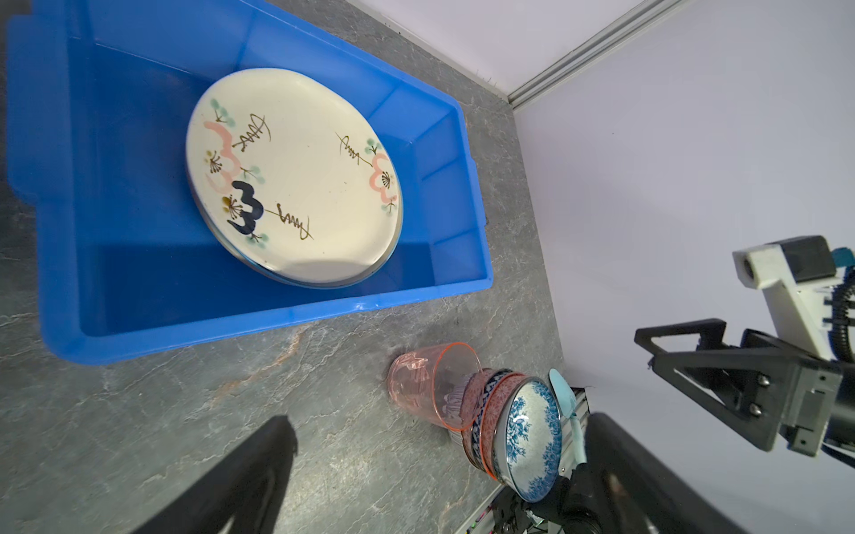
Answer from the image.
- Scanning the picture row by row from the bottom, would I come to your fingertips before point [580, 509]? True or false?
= False.
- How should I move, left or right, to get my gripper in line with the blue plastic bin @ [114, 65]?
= left
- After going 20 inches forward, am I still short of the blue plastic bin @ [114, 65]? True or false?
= False.
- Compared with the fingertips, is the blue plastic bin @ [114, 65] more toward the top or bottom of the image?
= Top.
